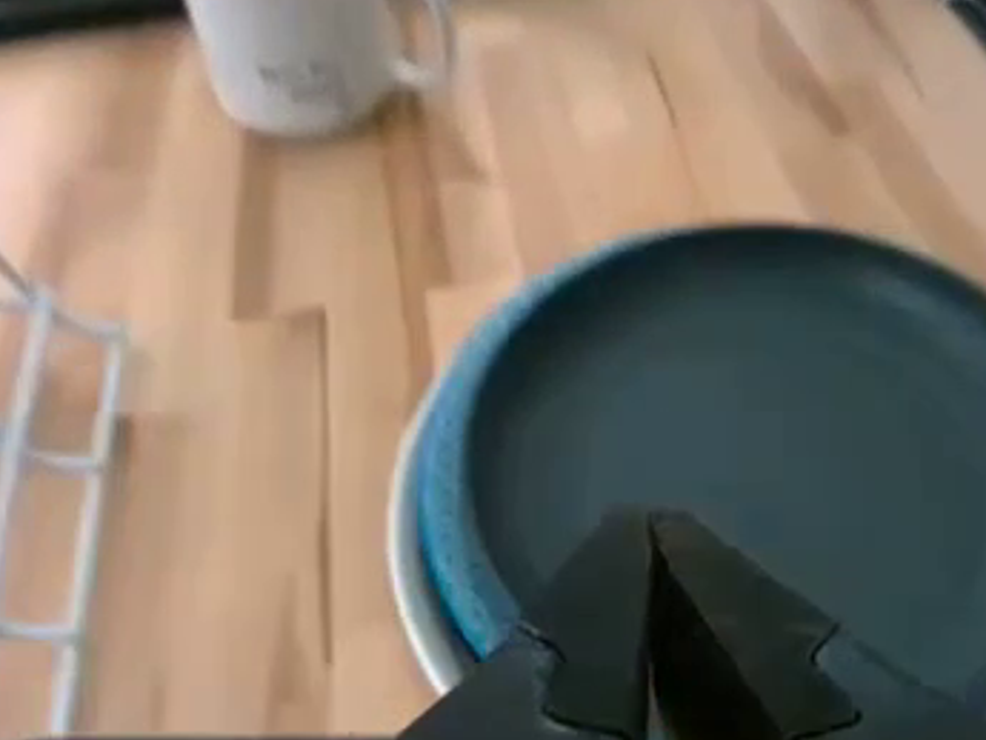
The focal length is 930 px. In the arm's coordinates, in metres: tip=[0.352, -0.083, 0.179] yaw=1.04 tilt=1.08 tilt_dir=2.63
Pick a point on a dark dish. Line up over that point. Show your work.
Dark dish: at (787, 447)
Spot straight below the gripper: below the picture
Offset right in the picture ≈ 0.057 m
Offset up in the picture ≈ 0.133 m
Picture right, in the arm's axes = (cos(yaw), sin(yaw)) = (cos(1.04), sin(1.04)) = (0.506, 0.862)
Picture up, in the arm's axes = (-sin(yaw), cos(yaw)) = (-0.862, 0.506)
Move = offset right × picture right + offset up × picture up = 0.057 × (0.506, 0.862) + 0.133 × (-0.862, 0.506) = (-0.086, 0.116) m
Target = tip + move = (0.352, -0.083) + (-0.086, 0.116) = (0.266, 0.033) m
Distance to move = √((-0.086)² + 0.116²) = 0.144 m
Lined up before moving (within 0.02 m)? 0.144 ≥ 0.02, so no
